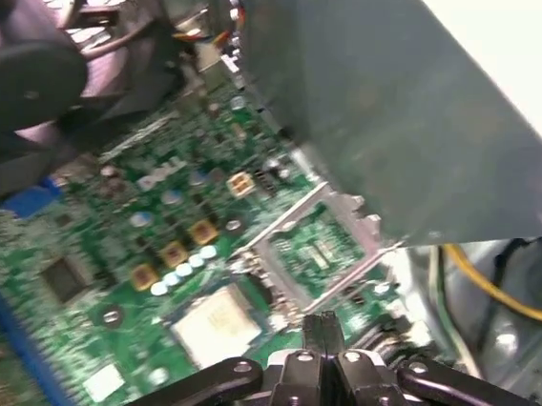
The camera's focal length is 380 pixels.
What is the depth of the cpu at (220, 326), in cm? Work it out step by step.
Real size ≈ 3.8 cm
Edges: (186, 349), (252, 306)
Size in pixels = √((252 - 186)² + (349 - 306)²) = 79 px
Depth = focal length × real size / size in pixels = 380 × 3.8 / 79 = 18.3 cm
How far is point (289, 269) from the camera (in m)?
0.205
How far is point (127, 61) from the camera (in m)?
0.150
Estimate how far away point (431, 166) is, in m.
0.122
